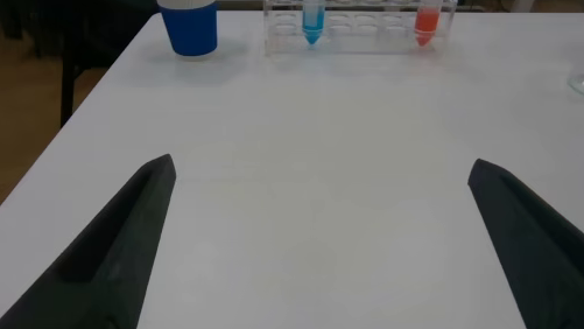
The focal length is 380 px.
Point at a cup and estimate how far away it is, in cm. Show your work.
Location: (183, 22)
Opposite edges: (162, 16), (215, 16)
Span in the image = 215 - 162 = 53 px
Physical span ≈ 6.3 cm
Distance from the camera = focal length × physical span / span in the image = 380 × 6.3 / 53 = 45.2 cm
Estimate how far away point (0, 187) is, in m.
1.368
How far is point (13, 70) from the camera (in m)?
2.023
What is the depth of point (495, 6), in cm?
273.6
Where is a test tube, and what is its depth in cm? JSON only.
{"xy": [310, 26], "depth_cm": 48.1}
